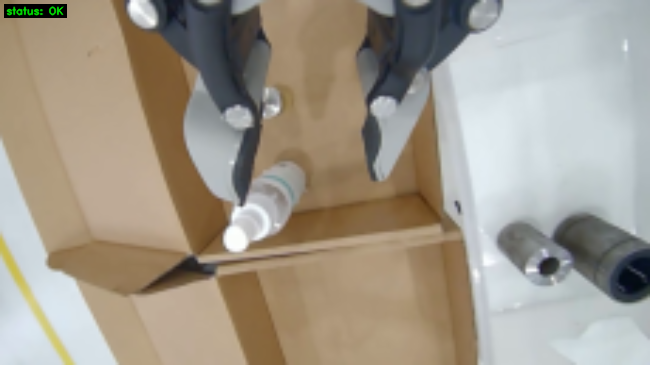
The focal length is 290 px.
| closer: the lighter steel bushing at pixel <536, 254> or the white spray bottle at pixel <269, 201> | the white spray bottle |
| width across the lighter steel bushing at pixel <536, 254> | 3.7 centimetres |
